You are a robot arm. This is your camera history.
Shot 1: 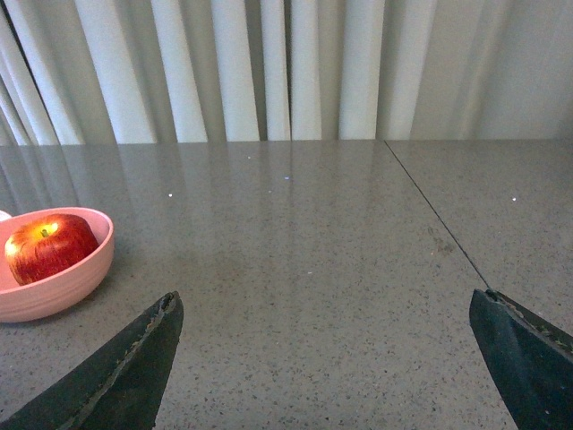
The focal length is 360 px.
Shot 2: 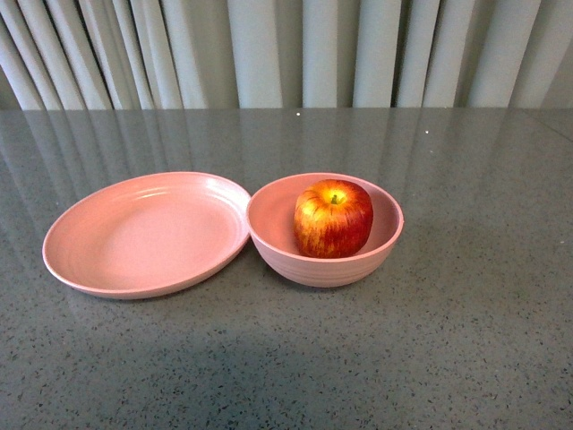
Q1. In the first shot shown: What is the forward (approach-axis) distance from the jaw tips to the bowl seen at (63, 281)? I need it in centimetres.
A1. Approximately 13.2 cm.

